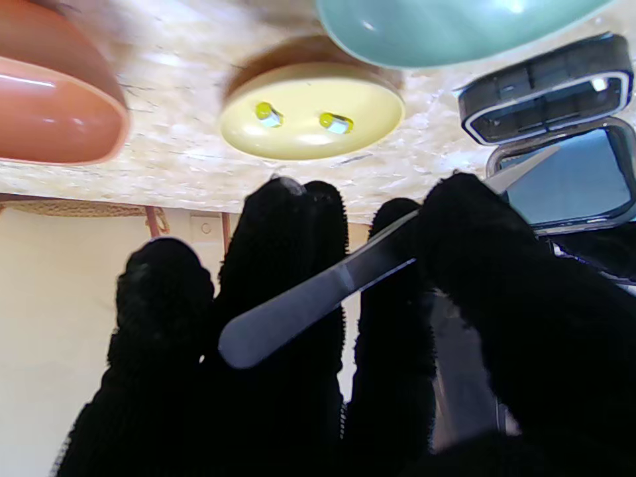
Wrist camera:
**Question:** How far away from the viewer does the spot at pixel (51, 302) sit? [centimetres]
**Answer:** 35.5

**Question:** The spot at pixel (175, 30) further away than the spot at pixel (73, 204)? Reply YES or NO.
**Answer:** NO

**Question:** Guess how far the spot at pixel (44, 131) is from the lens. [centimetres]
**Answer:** 16.1

